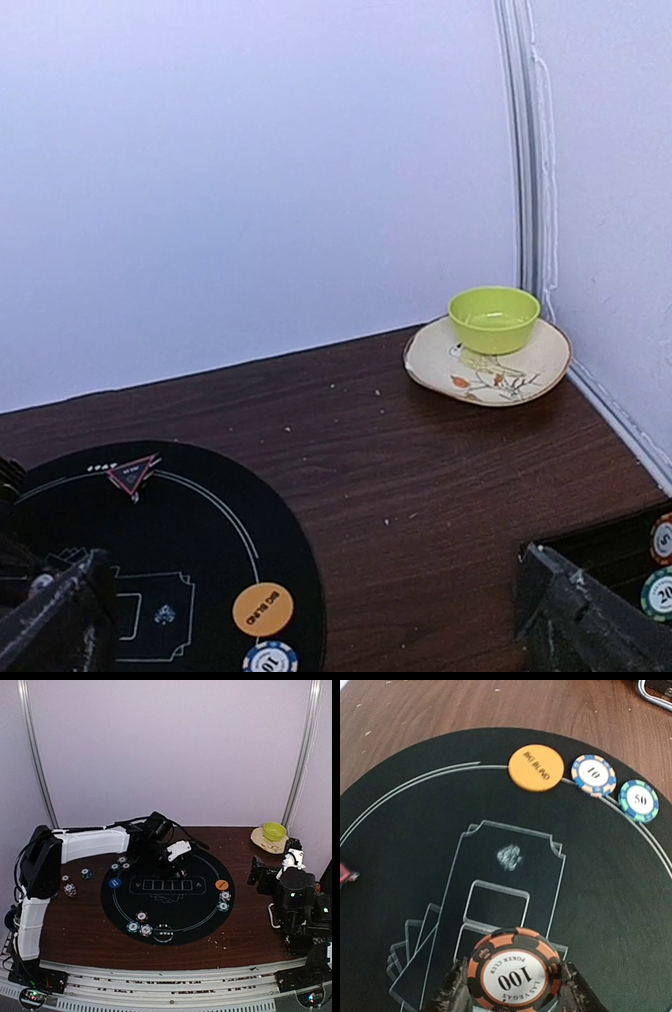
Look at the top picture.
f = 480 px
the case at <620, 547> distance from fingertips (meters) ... 0.323
